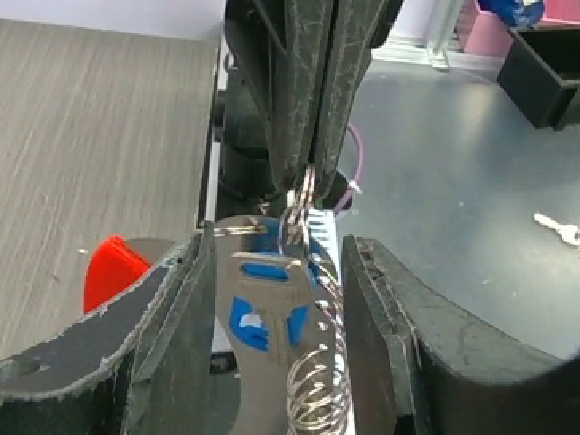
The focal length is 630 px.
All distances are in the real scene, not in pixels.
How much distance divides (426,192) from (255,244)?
0.52 metres

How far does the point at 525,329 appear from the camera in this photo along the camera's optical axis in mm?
568

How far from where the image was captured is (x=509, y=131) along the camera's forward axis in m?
0.76

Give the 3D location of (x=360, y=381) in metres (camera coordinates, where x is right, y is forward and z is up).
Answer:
(0.013, 0.116, -0.030)

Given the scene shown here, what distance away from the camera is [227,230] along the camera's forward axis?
0.586ft

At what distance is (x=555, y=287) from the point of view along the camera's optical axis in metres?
0.61

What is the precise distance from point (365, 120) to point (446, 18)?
0.21m

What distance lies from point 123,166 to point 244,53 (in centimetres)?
46.5

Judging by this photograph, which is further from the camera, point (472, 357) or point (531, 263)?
point (531, 263)

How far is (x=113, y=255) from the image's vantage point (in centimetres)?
19.9

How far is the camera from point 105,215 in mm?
589

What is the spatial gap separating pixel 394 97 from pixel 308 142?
632 millimetres

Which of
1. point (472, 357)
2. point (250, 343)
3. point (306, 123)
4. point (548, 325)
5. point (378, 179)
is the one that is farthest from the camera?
point (378, 179)

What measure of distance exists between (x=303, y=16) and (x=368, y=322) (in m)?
0.09

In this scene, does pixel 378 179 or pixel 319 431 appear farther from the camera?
pixel 378 179

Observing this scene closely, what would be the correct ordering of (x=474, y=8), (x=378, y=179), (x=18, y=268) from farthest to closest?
(x=474, y=8) > (x=378, y=179) > (x=18, y=268)

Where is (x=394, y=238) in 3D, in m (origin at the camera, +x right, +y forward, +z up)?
(0.102, 0.615, -0.020)

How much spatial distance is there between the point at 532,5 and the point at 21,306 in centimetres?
70.2

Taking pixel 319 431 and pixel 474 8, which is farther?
pixel 474 8

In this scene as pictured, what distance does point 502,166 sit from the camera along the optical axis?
28.12 inches

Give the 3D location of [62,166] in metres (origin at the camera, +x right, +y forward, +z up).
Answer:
(-0.226, 0.623, 0.051)

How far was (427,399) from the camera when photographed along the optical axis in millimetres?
67

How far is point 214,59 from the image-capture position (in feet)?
2.55
